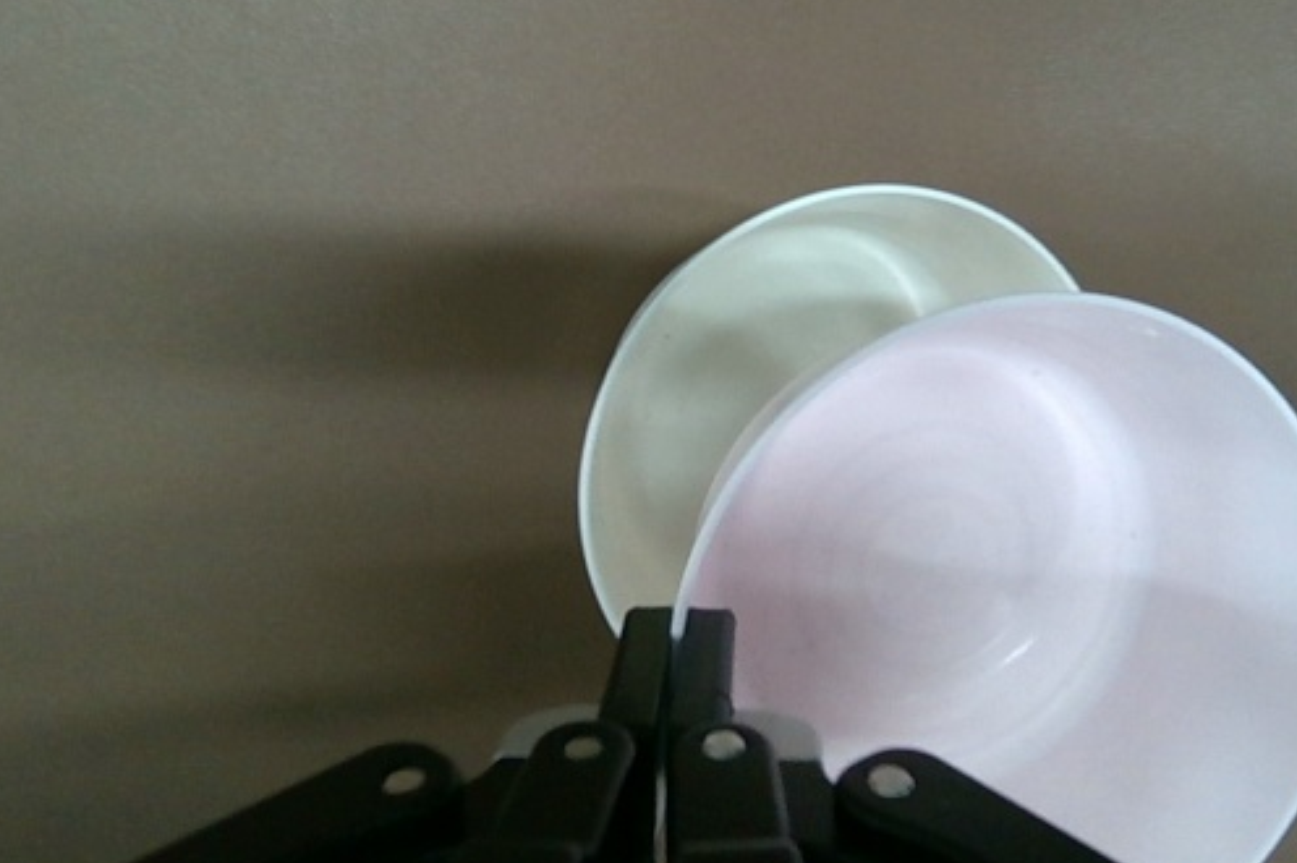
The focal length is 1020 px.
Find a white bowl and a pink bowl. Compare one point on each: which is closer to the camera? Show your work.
White bowl: pixel (759, 356), depth ~ 23.7 cm
Pink bowl: pixel (1047, 563), depth ~ 19.7 cm
Compare the depths: 19.7 < 23.7
Closer to the camera: pink bowl
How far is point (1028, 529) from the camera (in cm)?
19.6
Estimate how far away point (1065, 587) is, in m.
0.196
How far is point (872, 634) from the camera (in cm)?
19.6
